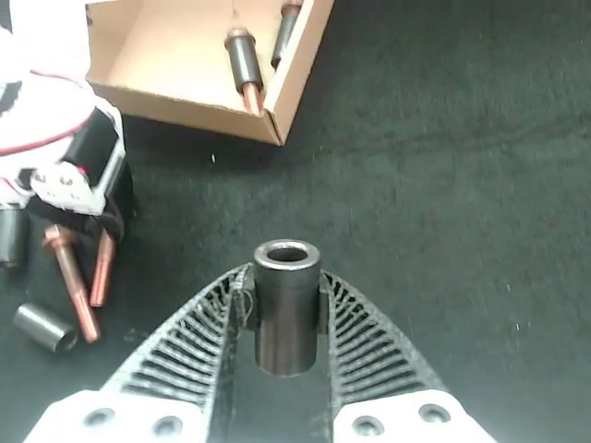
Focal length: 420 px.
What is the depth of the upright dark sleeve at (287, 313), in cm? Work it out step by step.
Physical size: about 4.2 cm
Endpoints: (286, 239), (289, 375)
Size in the image = sqrt((289 - 286)^2 + (375 - 239)^2) = 136 px
Distance from the camera = focal length * physical size / size in the image = 420 * 4.2 / 136 = 13.0 cm
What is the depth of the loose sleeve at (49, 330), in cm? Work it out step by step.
Physical size: about 3.8 cm
Endpoints: (18, 309), (72, 346)
Size in the image = sqrt((72 - 18)^2 + (346 - 309)^2) = 65 px
Distance from the camera = focal length * physical size / size in the image = 420 * 3.8 / 65 = 24.6 cm
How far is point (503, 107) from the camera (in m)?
0.25
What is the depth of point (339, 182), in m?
0.26
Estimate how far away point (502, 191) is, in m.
0.24
